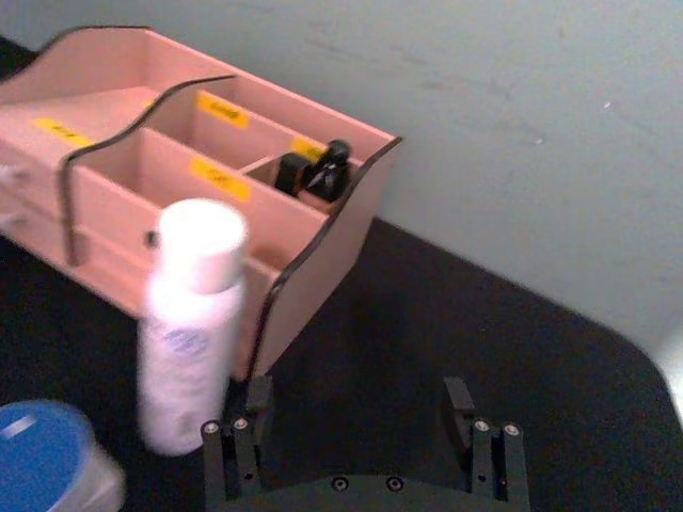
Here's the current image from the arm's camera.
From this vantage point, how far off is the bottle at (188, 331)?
17.7 centimetres
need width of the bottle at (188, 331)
4.2 centimetres
